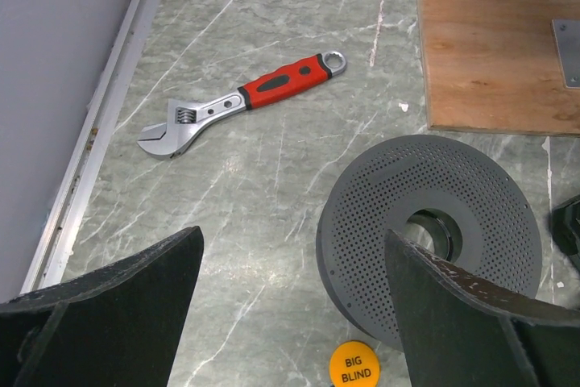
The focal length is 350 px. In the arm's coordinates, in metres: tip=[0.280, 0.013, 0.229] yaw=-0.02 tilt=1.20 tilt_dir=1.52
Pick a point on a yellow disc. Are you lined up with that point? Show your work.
Yellow disc: at (355, 366)
Where the gripper would land, going straight down: (283, 278)
Offset right in the picture ≈ 0.071 m
Offset up in the picture ≈ -0.082 m
Picture right, in the arm's axes = (cos(yaw), sin(yaw)) = (cos(-0.02), sin(-0.02)) = (1.000, -0.020)
Picture up, in the arm's axes = (-sin(yaw), cos(yaw)) = (0.020, 1.000)
Move = offset right × picture right + offset up × picture up = 0.071 × (1.000, -0.020) + (-0.082) × (0.020, 1.000) = (0.069, -0.083) m
Target = tip + move = (0.280, 0.013) + (0.069, -0.083) = (0.349, -0.070) m
Length of the move = √(0.069² + (-0.083)²) = 0.108 m
Lined up (within 0.02 m)? 0.108 ≥ 0.02, so no
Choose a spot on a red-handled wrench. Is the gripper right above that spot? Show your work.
Red-handled wrench: at (165, 139)
Where the gripper would land, going straight down: (283, 278)
Offset right in the picture ≈ -0.134 m
Offset up in the picture ≈ 0.144 m
Picture right, in the arm's axes = (cos(yaw), sin(yaw)) = (cos(-0.02), sin(-0.02)) = (1.000, -0.020)
Picture up, in the arm's axes = (-sin(yaw), cos(yaw)) = (0.020, 1.000)
Move = offset right × picture right + offset up × picture up = -0.134 × (1.000, -0.020) + 0.144 × (0.020, 1.000) = (-0.131, 0.147) m
Target = tip + move = (0.280, 0.013) + (-0.131, 0.147) = (0.149, 0.160) m
Length of the move = √((-0.131)² + 0.147²) = 0.197 m
Lined up (within 0.02 m)? 0.197 ≥ 0.02, so no
